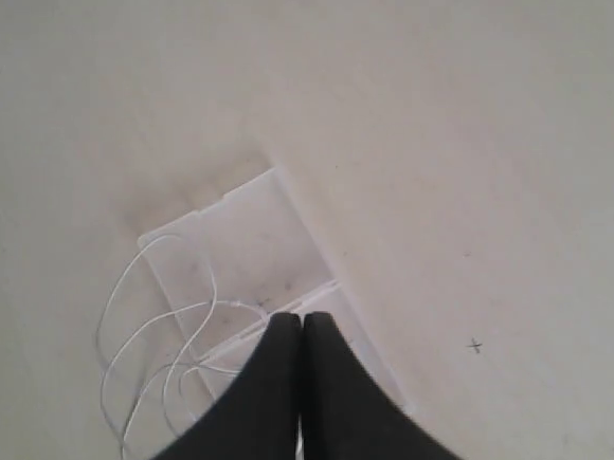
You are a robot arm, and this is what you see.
Operator: Of the point at 607,408 and the point at 486,80, which sits deeper in the scene?
Robot: the point at 486,80
Operator: Any idea how far the point at 403,132 is from the point at 126,446?
Robot: 291mm
Operator: Compute the norm of the vector from the point at 39,178 to the point at 607,408.
Robot: 424mm
Operator: How far is the point at 39,178 from me, looking through this camera?
Robot: 382mm
Operator: Between the point at 403,132 and the point at 126,446, which is at greater depth?
Robot: the point at 403,132
